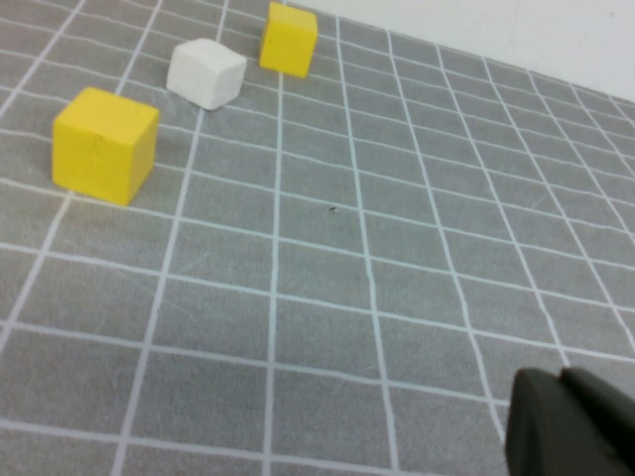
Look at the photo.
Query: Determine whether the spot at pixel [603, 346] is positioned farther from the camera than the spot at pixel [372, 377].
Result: Yes
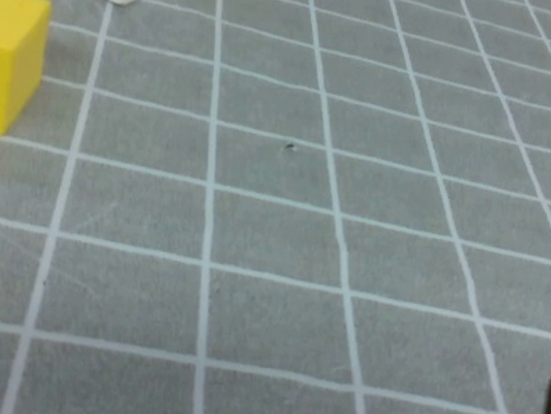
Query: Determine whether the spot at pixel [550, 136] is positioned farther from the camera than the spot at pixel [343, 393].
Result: Yes
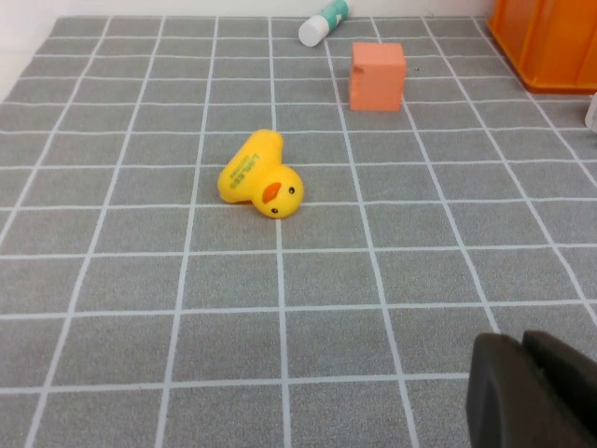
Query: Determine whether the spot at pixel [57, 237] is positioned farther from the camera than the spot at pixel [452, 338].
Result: Yes
